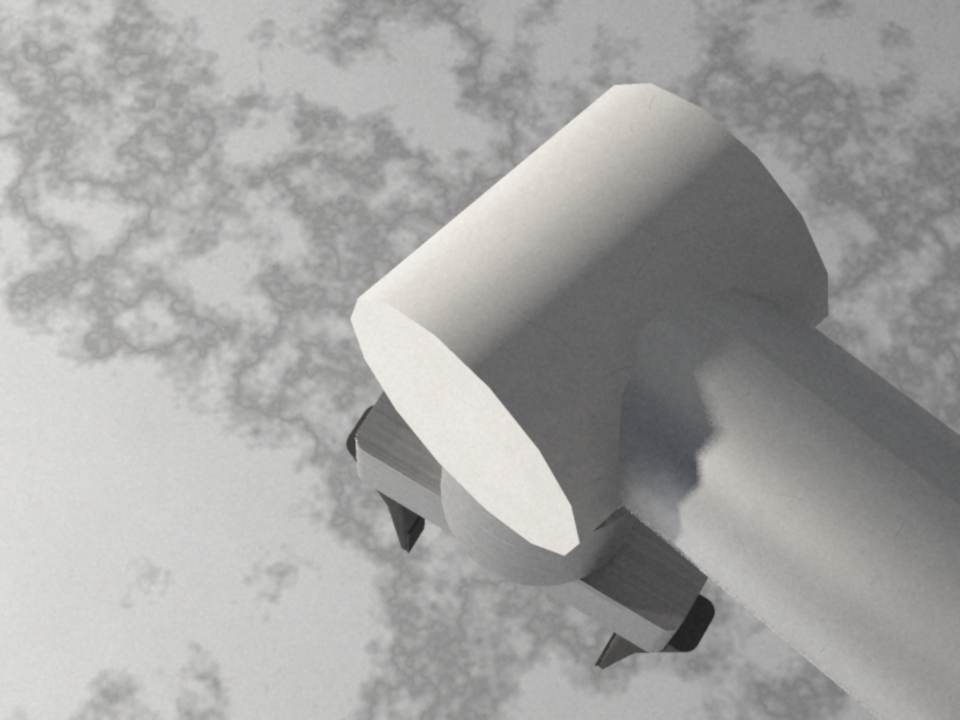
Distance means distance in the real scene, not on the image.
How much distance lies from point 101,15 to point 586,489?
2.212 feet

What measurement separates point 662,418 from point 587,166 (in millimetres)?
47

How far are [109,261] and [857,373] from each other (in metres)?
0.61

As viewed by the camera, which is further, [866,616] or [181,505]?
[181,505]

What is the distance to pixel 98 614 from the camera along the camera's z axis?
2.763 feet

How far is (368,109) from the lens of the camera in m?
0.94

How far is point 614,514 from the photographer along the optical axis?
1.429 ft

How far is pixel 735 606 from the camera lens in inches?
33.21

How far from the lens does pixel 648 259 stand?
34.6 centimetres

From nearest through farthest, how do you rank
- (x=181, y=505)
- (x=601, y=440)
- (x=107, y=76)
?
(x=601, y=440) → (x=181, y=505) → (x=107, y=76)

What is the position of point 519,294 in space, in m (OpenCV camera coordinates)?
(0.007, -0.011, 0.343)

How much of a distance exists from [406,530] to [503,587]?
0.847ft

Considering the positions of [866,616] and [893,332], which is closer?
[866,616]

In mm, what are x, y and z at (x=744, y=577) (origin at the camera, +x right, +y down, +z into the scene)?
(43, 36, 338)

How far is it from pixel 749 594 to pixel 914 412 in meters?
0.04

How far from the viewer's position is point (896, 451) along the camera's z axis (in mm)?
329

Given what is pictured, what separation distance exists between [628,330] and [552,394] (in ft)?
0.06

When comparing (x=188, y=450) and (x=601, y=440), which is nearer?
(x=601, y=440)

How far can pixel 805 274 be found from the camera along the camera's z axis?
1.180 feet

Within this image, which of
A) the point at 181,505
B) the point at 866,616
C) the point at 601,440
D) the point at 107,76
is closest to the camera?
the point at 866,616

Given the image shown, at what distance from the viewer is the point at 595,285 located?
1.127 feet

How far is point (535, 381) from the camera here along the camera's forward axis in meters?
0.34

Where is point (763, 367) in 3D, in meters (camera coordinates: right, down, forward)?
(0.047, 0.001, 0.338)
